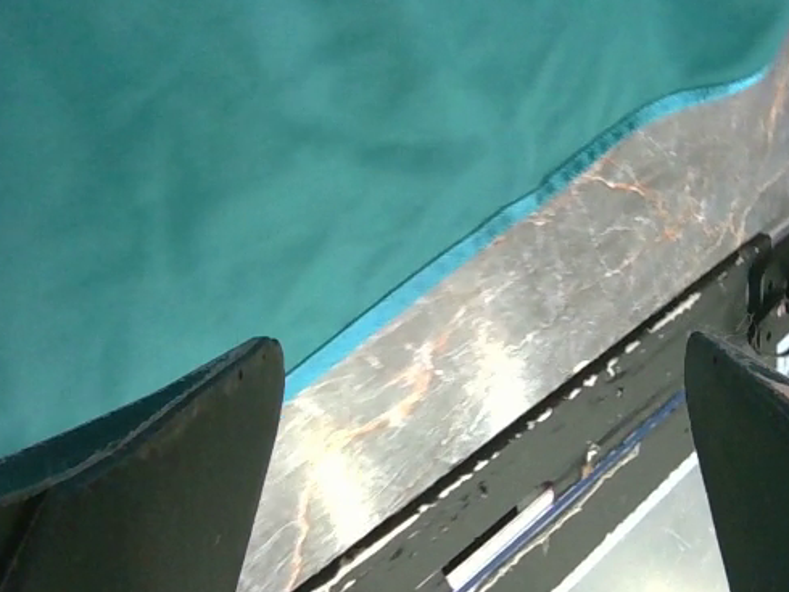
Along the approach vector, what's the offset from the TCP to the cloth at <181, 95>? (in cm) 7.6
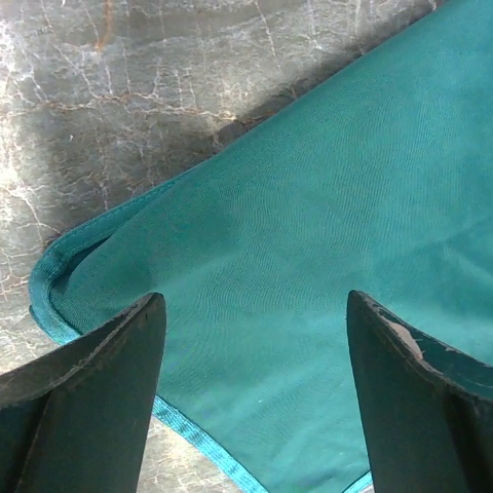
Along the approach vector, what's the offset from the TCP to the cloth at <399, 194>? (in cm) 6.2
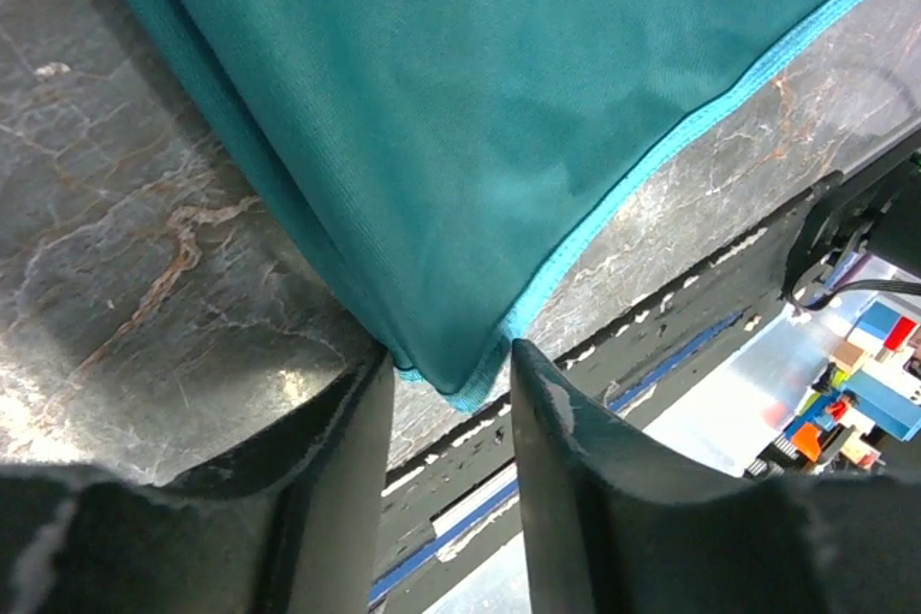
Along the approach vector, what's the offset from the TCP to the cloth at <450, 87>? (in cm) 1.8
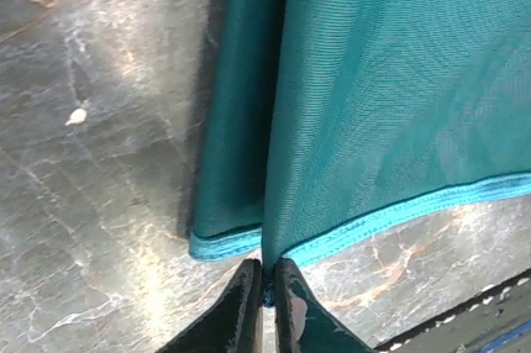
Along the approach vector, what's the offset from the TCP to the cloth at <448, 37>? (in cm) 7.1
